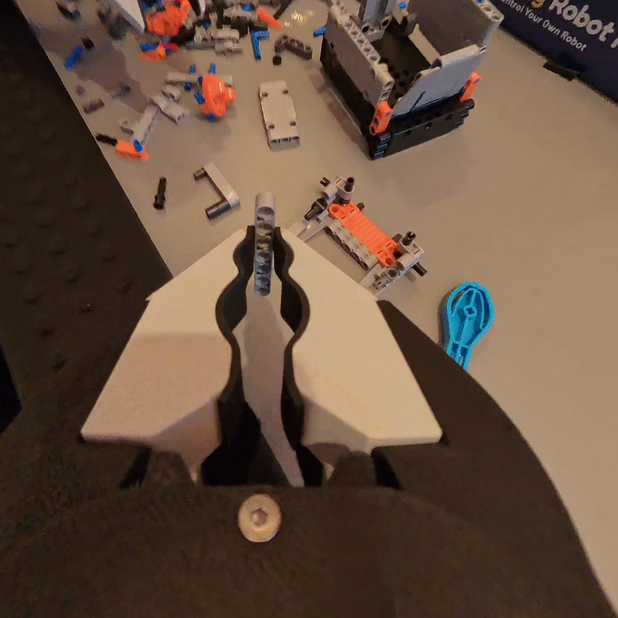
point x=193, y=616 depth (from camera) - 0.044m
point x=319, y=233 depth (from camera) - 0.241m
point x=615, y=226 depth (from camera) - 0.259m
